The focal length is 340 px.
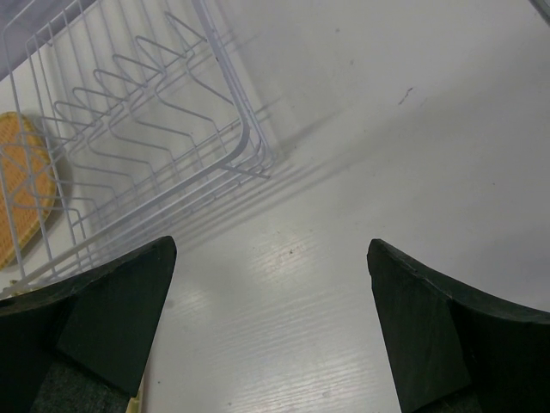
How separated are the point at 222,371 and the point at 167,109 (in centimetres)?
29.8

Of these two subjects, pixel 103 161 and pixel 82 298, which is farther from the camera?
pixel 103 161

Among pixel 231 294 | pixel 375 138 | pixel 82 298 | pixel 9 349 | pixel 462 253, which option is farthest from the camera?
pixel 231 294

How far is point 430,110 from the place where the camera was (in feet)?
0.97

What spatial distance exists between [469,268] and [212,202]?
252mm

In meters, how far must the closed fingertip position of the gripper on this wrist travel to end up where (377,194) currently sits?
0.18

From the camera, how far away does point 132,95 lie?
423mm

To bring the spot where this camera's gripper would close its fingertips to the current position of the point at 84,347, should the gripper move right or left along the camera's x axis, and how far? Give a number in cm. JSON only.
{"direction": "left", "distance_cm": 4.4}

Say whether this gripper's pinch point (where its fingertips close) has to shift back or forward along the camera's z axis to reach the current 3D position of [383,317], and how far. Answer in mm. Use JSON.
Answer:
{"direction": "back", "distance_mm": 24}

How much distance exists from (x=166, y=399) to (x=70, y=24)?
0.51 m

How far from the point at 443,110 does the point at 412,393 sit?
260 mm

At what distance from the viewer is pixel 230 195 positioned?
1.175ft

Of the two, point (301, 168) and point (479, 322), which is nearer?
point (479, 322)

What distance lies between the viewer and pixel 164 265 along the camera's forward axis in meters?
0.14

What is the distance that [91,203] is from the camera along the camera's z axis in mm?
428

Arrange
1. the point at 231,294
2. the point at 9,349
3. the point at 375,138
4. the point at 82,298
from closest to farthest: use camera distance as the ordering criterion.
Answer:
the point at 9,349, the point at 82,298, the point at 375,138, the point at 231,294

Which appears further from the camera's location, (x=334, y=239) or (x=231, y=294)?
(x=231, y=294)

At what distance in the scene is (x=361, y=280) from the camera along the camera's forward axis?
0.30 metres

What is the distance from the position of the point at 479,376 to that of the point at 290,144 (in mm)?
293

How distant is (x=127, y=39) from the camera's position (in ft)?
1.44

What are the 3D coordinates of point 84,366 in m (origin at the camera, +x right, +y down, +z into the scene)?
(-0.050, 0.041, 0.084)

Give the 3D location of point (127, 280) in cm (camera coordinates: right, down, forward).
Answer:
(-4.9, 2.4, 10.7)

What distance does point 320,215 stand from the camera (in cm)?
32.1

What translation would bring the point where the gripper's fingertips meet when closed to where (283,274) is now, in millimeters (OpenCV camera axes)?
(6, 49, 179)

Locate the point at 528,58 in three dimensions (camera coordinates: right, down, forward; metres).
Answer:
(0.203, -0.120, 0.275)

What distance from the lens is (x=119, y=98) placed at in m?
0.42

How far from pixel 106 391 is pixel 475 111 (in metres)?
0.32
